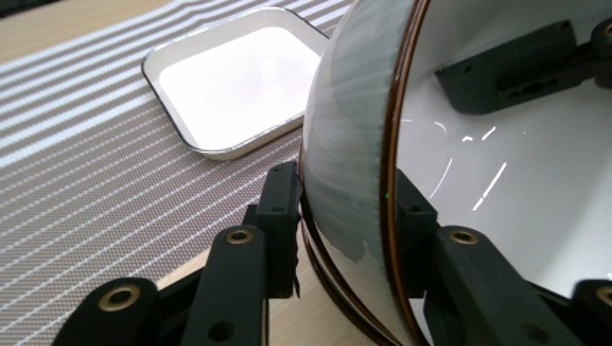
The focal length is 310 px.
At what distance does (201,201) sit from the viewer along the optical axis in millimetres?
207

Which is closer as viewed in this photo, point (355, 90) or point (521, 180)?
point (355, 90)

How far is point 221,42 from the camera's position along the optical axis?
1.003 feet

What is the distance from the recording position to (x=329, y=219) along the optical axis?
0.077 metres

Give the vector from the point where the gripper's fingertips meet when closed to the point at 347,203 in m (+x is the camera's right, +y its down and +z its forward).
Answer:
(0.000, -0.001, -0.044)

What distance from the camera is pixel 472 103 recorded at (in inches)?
4.13

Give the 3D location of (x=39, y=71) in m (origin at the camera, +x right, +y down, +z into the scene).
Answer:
(-0.258, -0.099, 0.301)

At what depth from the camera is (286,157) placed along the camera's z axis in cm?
22.5

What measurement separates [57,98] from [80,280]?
184 millimetres

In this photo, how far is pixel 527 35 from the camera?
8.8cm

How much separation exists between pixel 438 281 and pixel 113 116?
278 millimetres

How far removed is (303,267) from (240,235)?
0.115 m

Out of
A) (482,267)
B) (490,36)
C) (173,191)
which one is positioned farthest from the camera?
(173,191)

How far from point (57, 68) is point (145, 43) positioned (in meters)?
0.085

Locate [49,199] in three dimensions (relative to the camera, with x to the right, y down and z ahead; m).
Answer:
(-0.176, 0.018, 0.214)

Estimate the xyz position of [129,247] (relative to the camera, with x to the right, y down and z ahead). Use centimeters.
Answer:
(-10.9, 4.5, 19.1)

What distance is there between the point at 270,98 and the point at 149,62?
4.54 inches

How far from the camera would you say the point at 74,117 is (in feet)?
0.855

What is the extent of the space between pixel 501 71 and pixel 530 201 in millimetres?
89

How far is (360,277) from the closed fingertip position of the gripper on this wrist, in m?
0.044

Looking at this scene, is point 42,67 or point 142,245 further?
point 42,67

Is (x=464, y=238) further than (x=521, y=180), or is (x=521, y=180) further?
(x=521, y=180)

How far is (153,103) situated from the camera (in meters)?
0.266

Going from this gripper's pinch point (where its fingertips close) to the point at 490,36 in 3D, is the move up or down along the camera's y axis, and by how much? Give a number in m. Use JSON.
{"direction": "up", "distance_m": 0.050}

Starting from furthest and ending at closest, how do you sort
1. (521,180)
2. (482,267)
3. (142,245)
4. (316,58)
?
(316,58) → (142,245) → (521,180) → (482,267)

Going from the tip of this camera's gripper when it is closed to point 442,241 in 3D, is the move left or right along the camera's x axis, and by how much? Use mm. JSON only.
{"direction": "right", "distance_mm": 20}

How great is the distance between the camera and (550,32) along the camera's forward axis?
8.3 centimetres
